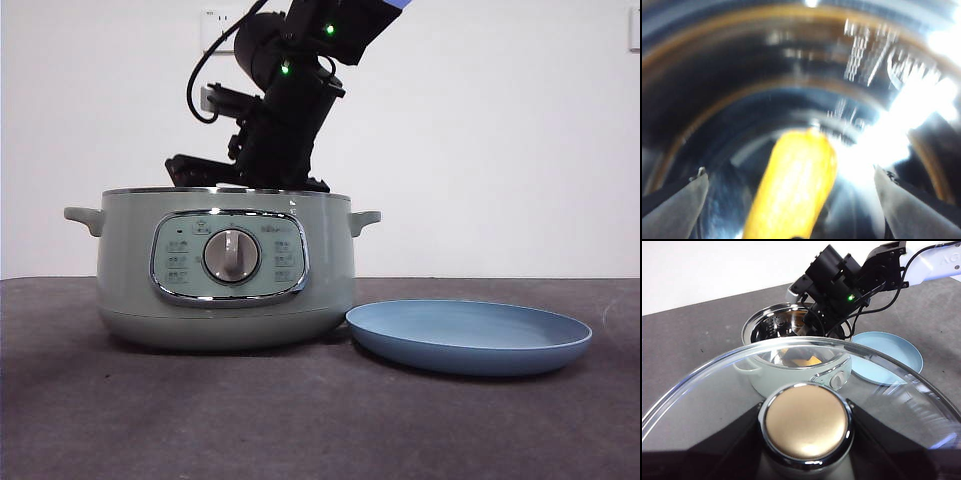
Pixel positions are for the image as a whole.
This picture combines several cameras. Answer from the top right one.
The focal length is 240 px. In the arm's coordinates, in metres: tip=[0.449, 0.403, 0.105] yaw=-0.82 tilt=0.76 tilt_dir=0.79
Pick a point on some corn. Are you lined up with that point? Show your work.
Corn: at (797, 188)
Going straight down, the gripper lands at: (793, 174)
Gap right in the image ≈ 0.002 m
Gap up in the image ≈ -0.008 m
Image right, in the arm's axes = (cos(yaw), sin(yaw)) = (cos(-0.82), sin(-0.82)) = (0.682, -0.731)
Image up, in the arm's axes = (-sin(yaw), cos(yaw)) = (0.731, 0.682)
Move = gap right × image right + gap up × image up = 0.002 × (0.682, -0.731) + (-0.008) × (0.731, 0.682) = (-0.004, -0.007) m
Target = tip + move = (0.449, 0.403) + (-0.004, -0.007) = (0.445, 0.396) m
Length of the move = √((-0.004)² + (-0.007)²) = 0.008 m
Lined up (within 0.02 m)? 0.008 < 0.02, so yes
